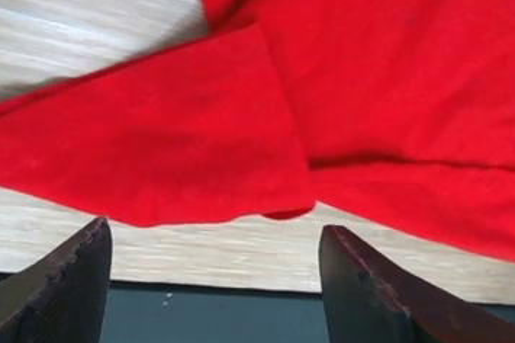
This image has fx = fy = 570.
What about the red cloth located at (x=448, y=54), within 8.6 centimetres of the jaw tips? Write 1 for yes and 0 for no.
0
